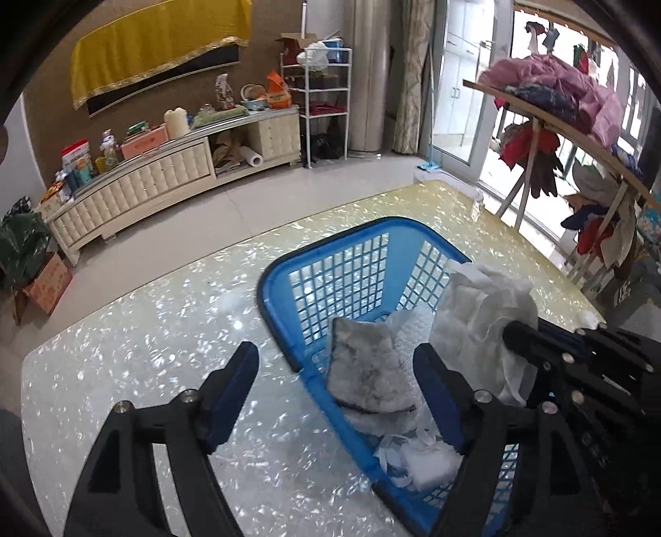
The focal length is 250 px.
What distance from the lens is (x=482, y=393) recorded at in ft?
0.231

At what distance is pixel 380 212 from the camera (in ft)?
1.559

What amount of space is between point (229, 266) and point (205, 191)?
1.192 m

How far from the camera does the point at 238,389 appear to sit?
85 millimetres

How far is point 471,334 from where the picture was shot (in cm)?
12.8

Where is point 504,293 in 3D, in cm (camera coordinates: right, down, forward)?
(9.7, 0.9, 12.0)

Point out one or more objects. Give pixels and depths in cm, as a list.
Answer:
- blue lattice basket (273, 289): 19.0 cm
- white quilted cloth (483, 314): 12.4 cm
- grey fluffy cloth (364, 367): 21.3 cm
- pearl-patterned table (145, 351): 26.7 cm

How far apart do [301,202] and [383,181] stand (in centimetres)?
53.7

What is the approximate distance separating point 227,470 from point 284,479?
6.1cm

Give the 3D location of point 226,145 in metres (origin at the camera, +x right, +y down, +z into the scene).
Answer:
(-0.674, -0.829, 1.341)

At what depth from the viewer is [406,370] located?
8.76 inches

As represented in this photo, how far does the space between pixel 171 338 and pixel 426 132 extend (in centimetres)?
203.0

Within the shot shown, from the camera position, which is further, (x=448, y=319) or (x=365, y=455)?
(x=448, y=319)

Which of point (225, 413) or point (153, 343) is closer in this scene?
point (225, 413)

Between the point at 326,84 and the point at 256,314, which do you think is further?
the point at 326,84

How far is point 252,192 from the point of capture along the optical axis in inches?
52.05

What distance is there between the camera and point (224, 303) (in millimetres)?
328

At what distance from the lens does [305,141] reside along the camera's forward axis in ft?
4.690
